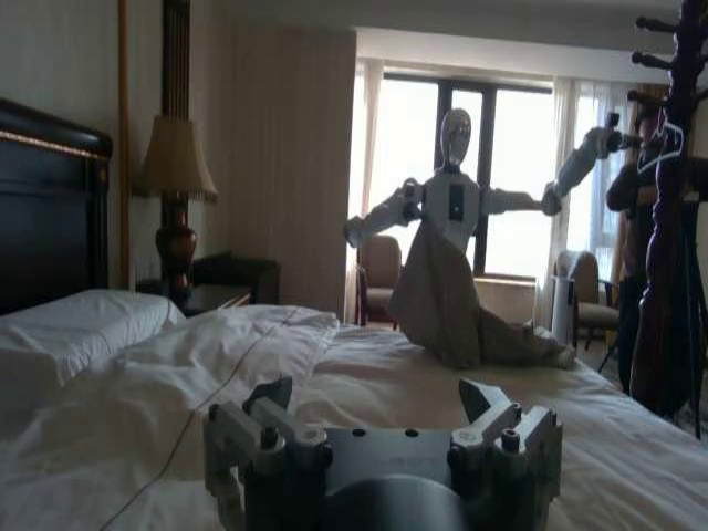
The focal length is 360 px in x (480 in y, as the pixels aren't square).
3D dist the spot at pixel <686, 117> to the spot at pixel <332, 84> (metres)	2.77
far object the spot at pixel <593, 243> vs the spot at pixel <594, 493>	spot at pixel <593, 243>
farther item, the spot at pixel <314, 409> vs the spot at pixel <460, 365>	spot at pixel <460, 365>
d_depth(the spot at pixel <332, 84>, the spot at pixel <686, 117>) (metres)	2.21
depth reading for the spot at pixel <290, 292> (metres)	3.54
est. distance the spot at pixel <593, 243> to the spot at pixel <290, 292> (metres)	3.74
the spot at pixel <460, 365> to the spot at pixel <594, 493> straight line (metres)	0.61
